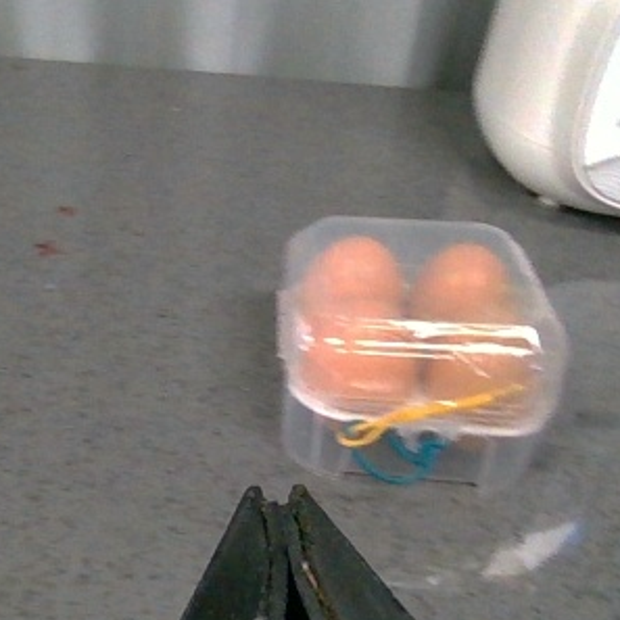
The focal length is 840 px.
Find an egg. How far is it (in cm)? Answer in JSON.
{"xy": [353, 268], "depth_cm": 32.7}
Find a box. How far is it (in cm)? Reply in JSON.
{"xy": [420, 328], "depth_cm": 29.0}
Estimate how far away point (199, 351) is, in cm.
37.4
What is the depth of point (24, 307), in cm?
39.7
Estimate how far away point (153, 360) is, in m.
0.366
